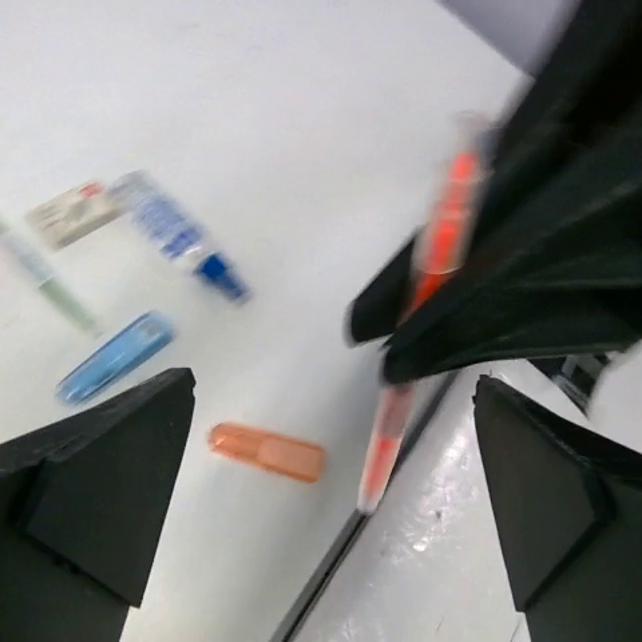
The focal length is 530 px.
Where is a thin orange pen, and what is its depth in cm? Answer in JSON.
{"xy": [442, 244], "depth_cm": 12.0}
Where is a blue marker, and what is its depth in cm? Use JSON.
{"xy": [183, 241], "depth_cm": 40.9}
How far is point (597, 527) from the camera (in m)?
0.073
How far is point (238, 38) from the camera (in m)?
0.522
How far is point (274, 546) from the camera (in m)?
0.373
